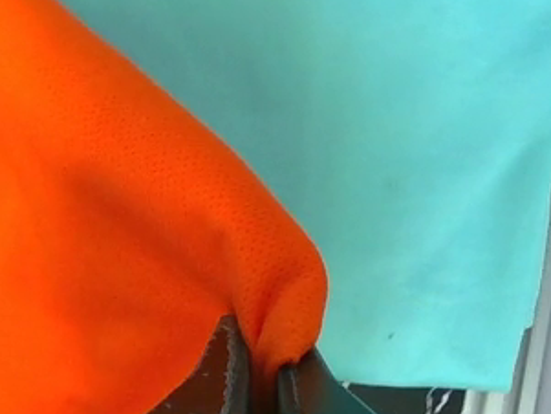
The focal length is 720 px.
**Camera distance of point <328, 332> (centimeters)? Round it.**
31 cm

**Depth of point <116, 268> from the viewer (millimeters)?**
166 mm

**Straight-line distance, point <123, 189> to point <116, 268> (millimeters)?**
23 mm

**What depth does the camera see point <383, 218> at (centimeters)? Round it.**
32 cm

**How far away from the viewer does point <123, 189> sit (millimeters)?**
152 mm

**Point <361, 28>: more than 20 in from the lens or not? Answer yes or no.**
no

